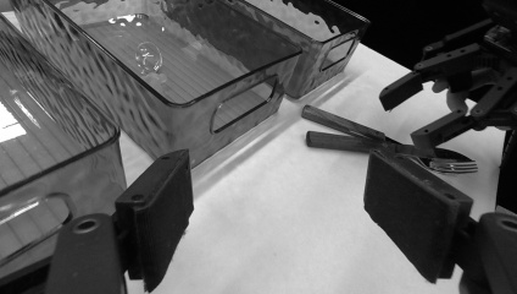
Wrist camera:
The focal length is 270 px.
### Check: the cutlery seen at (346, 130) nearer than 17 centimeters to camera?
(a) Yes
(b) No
b

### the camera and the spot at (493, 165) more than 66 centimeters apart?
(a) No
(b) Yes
a

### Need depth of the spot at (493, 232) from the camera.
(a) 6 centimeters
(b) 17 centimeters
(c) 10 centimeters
a

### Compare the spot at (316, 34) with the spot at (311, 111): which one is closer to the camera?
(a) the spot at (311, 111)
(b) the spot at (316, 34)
a

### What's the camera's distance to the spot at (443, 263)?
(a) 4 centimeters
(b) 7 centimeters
b

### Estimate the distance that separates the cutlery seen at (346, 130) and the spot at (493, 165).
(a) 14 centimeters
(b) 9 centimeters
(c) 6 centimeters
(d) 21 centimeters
d

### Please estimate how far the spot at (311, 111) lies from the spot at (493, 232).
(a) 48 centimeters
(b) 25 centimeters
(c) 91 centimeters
b

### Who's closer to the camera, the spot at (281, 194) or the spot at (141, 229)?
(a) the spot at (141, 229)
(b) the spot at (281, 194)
a

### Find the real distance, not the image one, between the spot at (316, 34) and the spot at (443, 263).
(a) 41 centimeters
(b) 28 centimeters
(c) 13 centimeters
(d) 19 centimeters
a

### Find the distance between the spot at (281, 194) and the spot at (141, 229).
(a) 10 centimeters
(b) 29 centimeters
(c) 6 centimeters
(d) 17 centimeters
d

